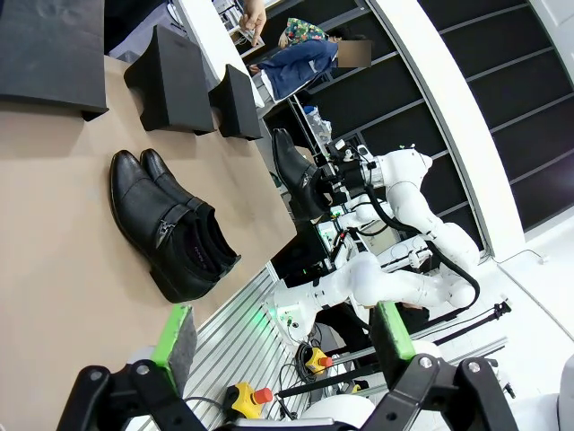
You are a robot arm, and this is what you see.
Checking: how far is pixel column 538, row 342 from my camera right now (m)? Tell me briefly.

Pixel column 538, row 342 sits 2.24 metres from the camera.

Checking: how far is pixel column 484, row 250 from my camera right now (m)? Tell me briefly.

Pixel column 484, row 250 sits 4.27 metres from the camera.

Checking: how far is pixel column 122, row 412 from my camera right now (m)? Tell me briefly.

Pixel column 122, row 412 sits 0.09 metres from the camera.

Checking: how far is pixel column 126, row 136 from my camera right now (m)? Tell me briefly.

Pixel column 126, row 136 sits 0.56 metres from the camera.

